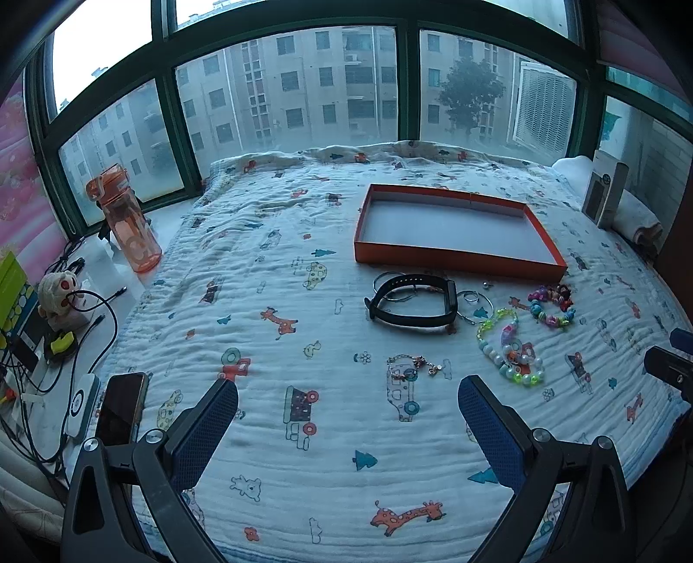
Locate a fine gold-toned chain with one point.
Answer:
(418, 363)

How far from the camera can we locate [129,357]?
0.258m

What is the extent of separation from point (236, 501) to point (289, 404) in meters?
0.099

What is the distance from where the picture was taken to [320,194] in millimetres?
485

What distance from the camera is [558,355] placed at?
0.716 feet

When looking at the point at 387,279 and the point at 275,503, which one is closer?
the point at 275,503

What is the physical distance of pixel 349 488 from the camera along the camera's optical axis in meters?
0.162

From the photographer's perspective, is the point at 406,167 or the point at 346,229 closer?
the point at 346,229

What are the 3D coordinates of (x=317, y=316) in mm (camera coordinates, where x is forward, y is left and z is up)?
(284, 32, -16)

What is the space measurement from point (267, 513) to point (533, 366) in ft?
0.902

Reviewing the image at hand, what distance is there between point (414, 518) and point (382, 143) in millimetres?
747

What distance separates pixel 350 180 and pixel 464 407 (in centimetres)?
51.8

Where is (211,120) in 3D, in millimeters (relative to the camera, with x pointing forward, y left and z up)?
(519, 360, 482)

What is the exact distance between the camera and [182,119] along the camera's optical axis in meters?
0.486

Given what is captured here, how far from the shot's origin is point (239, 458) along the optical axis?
178mm

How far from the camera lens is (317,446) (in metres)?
0.188

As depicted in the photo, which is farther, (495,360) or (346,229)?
(346,229)

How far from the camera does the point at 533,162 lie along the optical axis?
61.9cm
